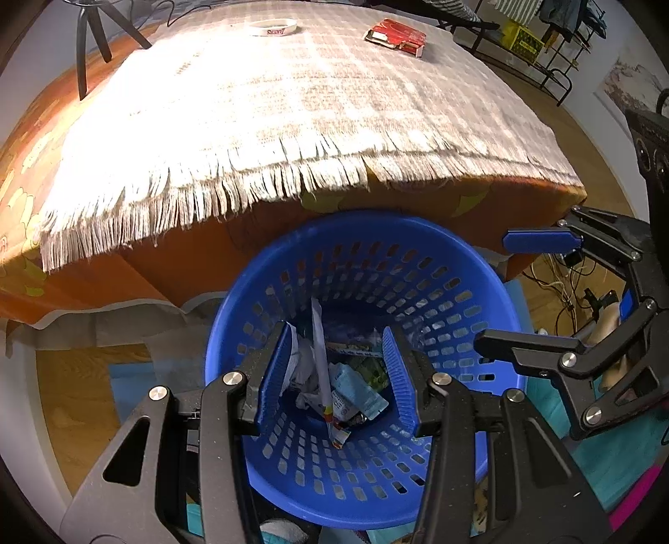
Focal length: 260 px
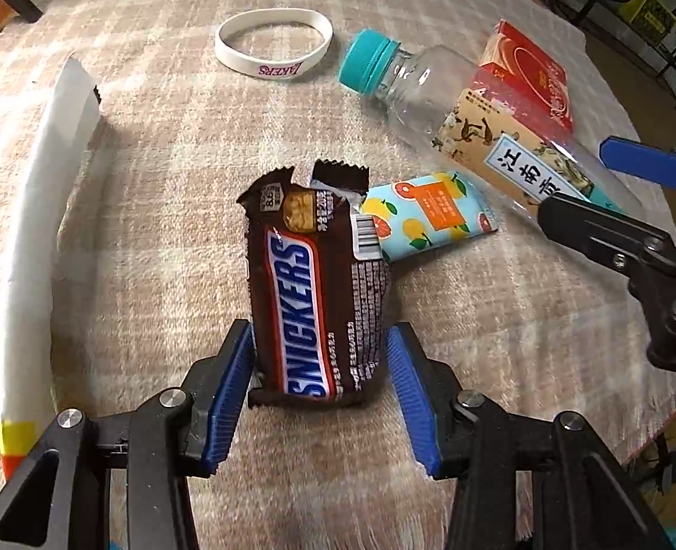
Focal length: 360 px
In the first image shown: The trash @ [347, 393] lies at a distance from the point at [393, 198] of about 26.9cm.
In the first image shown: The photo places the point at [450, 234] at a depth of 20.2cm.
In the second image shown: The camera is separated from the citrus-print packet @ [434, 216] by 15.5cm.
